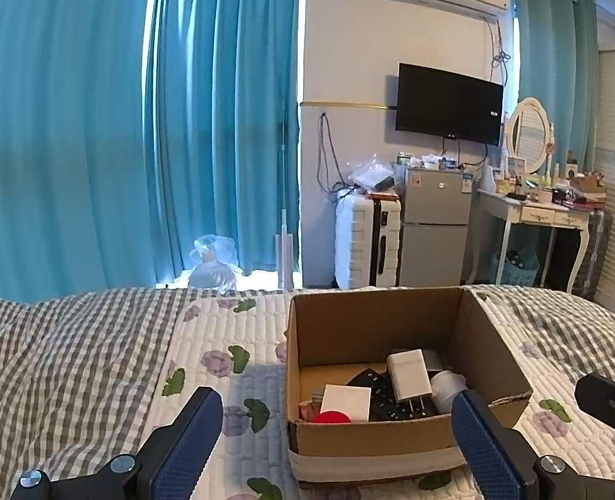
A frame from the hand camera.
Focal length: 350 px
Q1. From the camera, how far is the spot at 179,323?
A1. The camera sees the spot at 179,323 at a depth of 0.485 m.

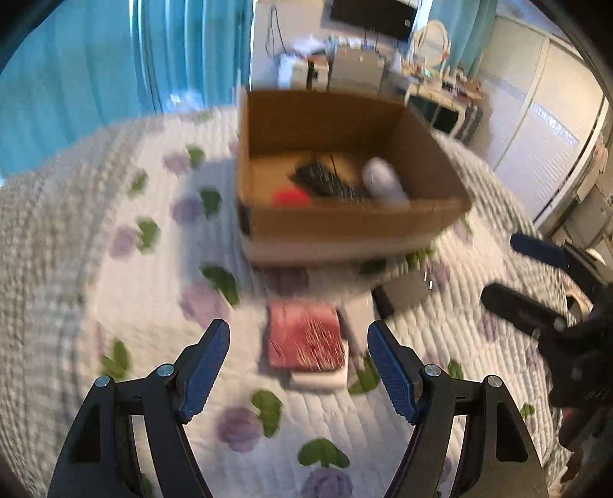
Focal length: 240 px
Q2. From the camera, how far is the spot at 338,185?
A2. The camera sees the spot at 338,185 at a depth of 0.275 m.

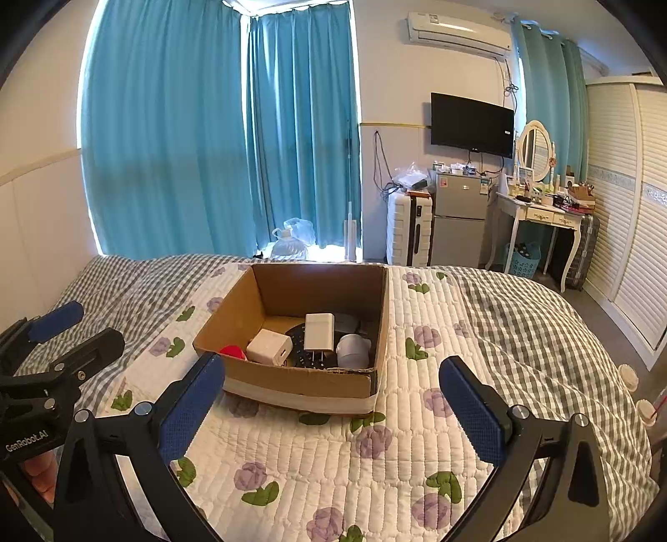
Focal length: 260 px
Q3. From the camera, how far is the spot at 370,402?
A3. The camera sees the spot at 370,402 at a depth of 0.260 m.

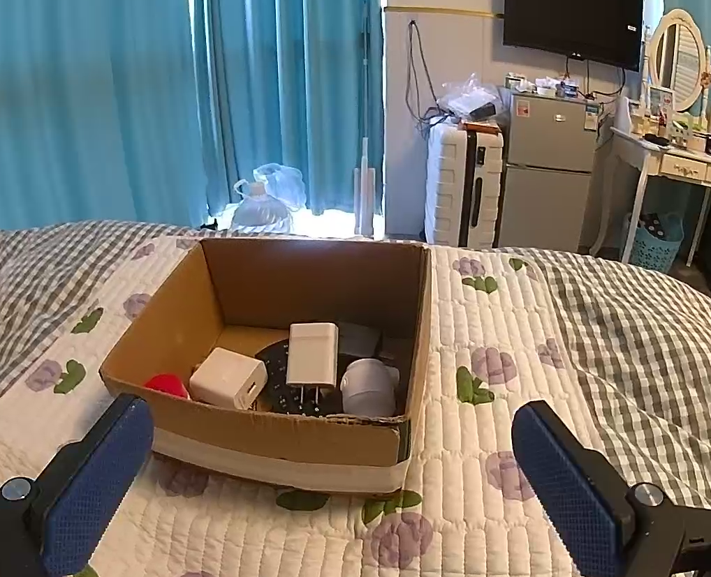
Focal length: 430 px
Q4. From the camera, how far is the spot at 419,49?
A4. The camera sees the spot at 419,49 at a depth of 1.776 m.

